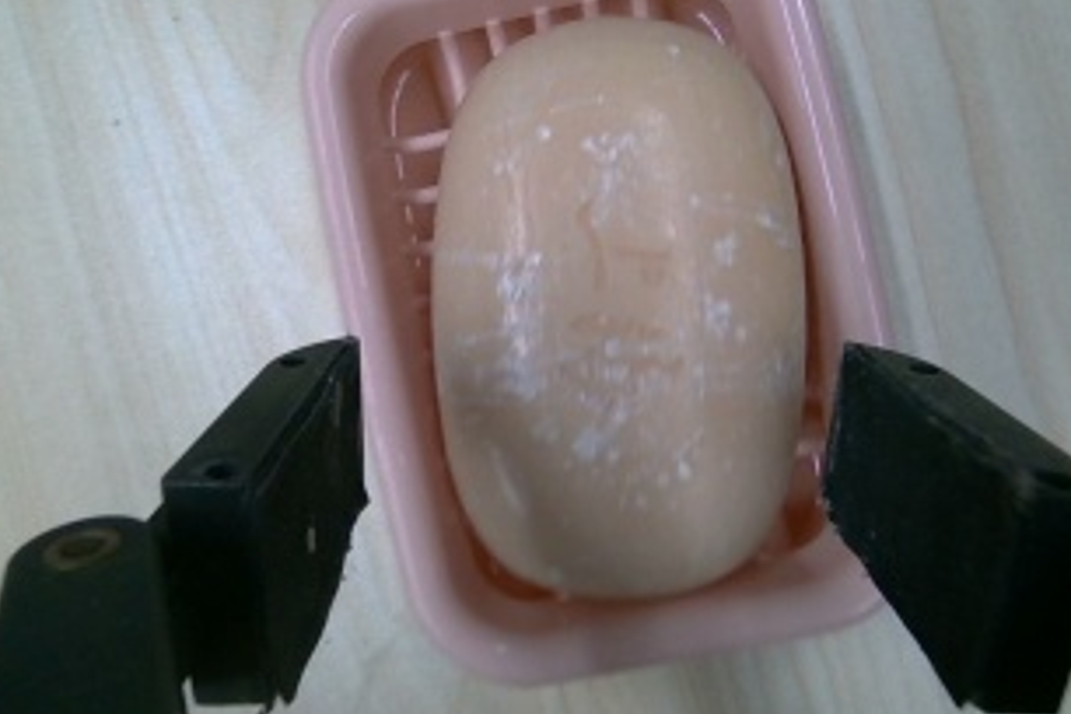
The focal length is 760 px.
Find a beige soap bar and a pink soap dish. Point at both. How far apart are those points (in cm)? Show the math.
Beige soap bar: pixel (621, 271), depth ≈ 10.8 cm
Pink soap dish: pixel (425, 15), depth ≈ 12.3 cm
Offset across the image ≈ 5.2 cm
Depth offset = 12.3 − 10.8 = 1.5 cm
Straight-line distance = √(offset across the image² + depth offset²) = √(5.2² + 1.5²) = 5.4 cm
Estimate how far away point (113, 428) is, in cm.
16.1
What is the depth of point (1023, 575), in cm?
6.4
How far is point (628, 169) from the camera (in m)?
0.108
